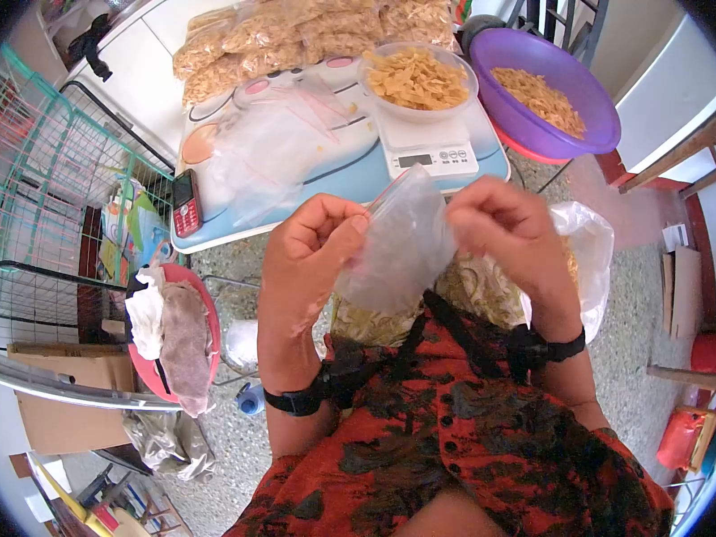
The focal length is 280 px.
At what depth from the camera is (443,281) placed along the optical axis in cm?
46.8

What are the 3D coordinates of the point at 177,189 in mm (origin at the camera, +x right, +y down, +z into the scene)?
(-325, -143, 405)

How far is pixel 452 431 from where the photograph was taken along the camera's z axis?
0.20 metres

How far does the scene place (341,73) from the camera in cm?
43.4

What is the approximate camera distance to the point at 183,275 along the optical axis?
1.651 ft

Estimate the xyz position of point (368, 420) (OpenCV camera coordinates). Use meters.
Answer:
(0.010, 0.153, 0.248)

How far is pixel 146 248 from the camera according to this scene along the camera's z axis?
3.091 ft

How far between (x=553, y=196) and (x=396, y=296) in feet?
3.26

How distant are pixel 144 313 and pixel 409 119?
1.997 feet

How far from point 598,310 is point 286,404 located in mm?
631

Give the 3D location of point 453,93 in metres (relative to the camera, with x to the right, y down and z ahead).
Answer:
(0.139, -0.254, 0.324)

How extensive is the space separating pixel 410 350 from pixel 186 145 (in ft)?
1.87

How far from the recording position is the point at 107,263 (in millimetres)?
1032

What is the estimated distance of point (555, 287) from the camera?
187 mm

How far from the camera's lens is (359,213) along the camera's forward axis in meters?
0.22

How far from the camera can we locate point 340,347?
0.38 metres

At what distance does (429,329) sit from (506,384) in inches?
6.44
